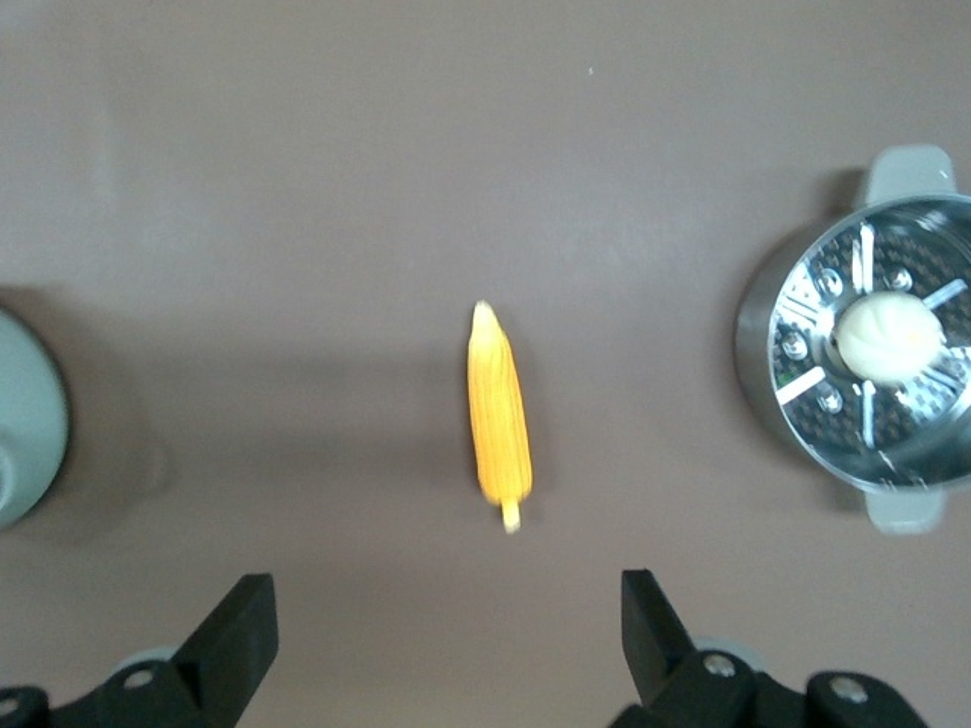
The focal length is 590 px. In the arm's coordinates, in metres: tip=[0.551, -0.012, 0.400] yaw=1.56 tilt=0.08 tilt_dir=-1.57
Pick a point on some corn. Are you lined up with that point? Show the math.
Corn: at (501, 439)
Spot straight below the gripper: (505, 386)
Gap right in the picture ~ -0.003 m
Gap up in the picture ~ -0.047 m
Picture right, in the arm's axes = (cos(yaw), sin(yaw)) = (cos(1.56), sin(1.56)) = (0.011, 1.000)
Picture up, in the arm's axes = (-sin(yaw), cos(yaw)) = (-1.000, 0.011)
Move = gap right * picture right + gap up * picture up = -0.003 * (0.011, 1.000) + (-0.047) * (-1.000, 0.011) = (0.047, -0.004) m
New position = tip + move = (0.551, -0.012) + (0.047, -0.004) = (0.598, -0.016) m
Length of the move = sqrt(0.047**2 + (-0.004)**2) = 0.047 m
Lined up (within 0.02 m)? 0.047 >= 0.02, so no
